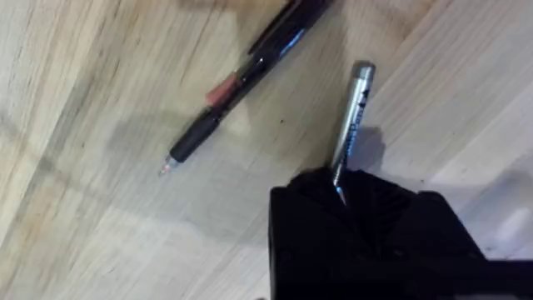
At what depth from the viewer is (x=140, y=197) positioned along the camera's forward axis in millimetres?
198

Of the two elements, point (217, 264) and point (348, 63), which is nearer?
point (348, 63)

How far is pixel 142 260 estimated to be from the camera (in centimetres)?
22.4

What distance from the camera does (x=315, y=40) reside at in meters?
0.165

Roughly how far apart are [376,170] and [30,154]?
0.218 m

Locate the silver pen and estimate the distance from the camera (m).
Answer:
(349, 125), 0.189 m

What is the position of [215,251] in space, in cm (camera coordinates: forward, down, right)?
(22.9, 7.4, -3.7)

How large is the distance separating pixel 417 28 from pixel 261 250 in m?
0.181

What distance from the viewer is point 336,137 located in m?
0.196

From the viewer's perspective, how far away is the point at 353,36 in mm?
167

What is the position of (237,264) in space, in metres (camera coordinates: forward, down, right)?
(0.238, 0.088, -0.021)

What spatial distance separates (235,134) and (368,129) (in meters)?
0.086

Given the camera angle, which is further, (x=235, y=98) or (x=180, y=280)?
(x=180, y=280)

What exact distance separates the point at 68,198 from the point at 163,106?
0.290 feet

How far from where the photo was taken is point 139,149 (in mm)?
183

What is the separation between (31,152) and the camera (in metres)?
0.175

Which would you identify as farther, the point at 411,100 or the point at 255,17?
the point at 411,100

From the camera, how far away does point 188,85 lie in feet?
0.553
